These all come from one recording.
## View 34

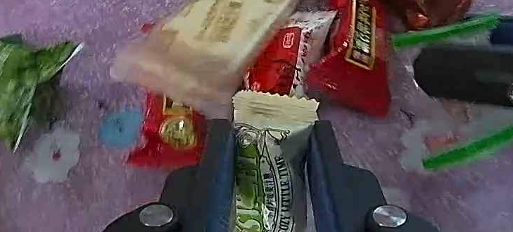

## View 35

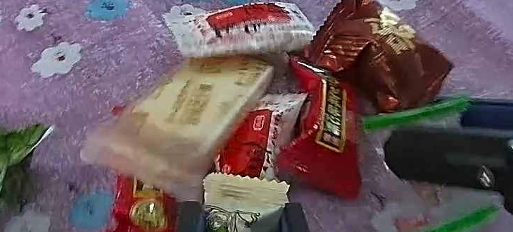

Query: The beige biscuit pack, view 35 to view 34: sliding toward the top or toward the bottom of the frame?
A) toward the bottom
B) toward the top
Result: B) toward the top
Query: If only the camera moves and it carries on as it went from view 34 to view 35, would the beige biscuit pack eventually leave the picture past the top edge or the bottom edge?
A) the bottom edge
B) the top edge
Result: A) the bottom edge
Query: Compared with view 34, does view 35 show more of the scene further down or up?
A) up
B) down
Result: A) up
